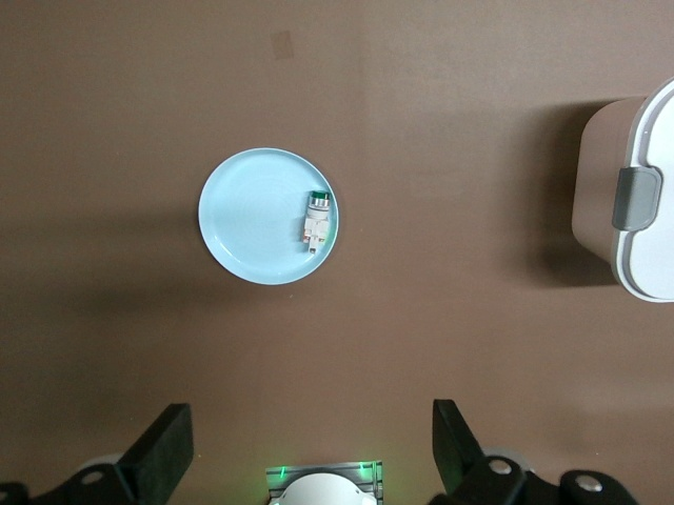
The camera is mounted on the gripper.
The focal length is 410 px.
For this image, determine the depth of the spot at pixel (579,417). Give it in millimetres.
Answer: Roughly 667mm from the viewpoint.
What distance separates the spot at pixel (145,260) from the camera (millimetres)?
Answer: Estimated at 567mm.
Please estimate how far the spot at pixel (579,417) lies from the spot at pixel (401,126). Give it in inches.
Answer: 21.8in
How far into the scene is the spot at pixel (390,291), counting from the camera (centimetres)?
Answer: Estimated at 59.1cm.
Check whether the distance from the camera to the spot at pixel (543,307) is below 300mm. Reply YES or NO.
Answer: NO
